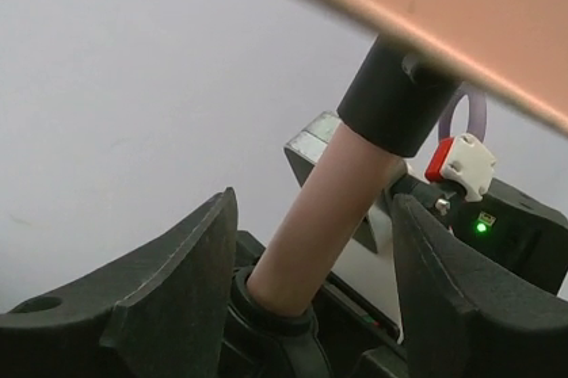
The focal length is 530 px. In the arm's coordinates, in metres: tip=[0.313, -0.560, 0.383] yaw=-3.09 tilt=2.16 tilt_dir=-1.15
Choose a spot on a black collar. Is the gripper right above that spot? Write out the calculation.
Black collar: at (395, 99)
Where the gripper would land: (313, 206)
Offset right in the picture ≈ 0.006 m
Offset up in the picture ≈ 0.004 m
Picture right, in the arm's axes = (cos(yaw), sin(yaw)) = (cos(-3.09), sin(-3.09)) = (-0.999, -0.052)
Picture up, in the arm's axes = (-sin(yaw), cos(yaw)) = (0.052, -0.999)
Move = offset right · picture right + offset up · picture up = 0.006 · (-0.999, -0.052) + 0.004 · (0.052, -0.999) = (-0.006, -0.004) m
New position = tip + move = (0.313, -0.560) + (-0.006, -0.004) = (0.307, -0.564) m
Distance to move = √((-0.006)² + (-0.004)²) = 0.007 m
Lined up (within 0.02 m)? 0.007 < 0.02, so yes
